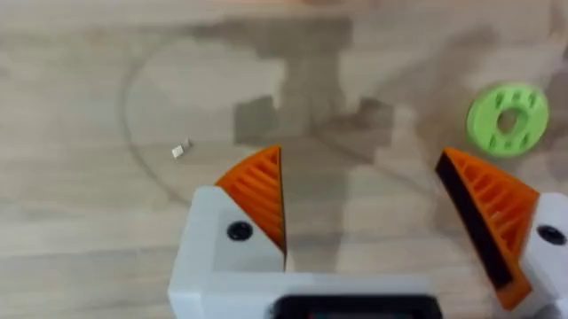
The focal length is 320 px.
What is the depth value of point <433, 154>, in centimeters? It's 39.5 centimetres away.
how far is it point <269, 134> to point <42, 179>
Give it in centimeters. I'd say 27.4 centimetres.
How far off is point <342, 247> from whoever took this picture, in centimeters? It's about 42.0 centimetres away.
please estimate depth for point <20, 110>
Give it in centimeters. Point <20, 110> sits about 36.4 centimetres away.
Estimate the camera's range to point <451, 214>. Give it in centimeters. Depth: 41.1 centimetres.
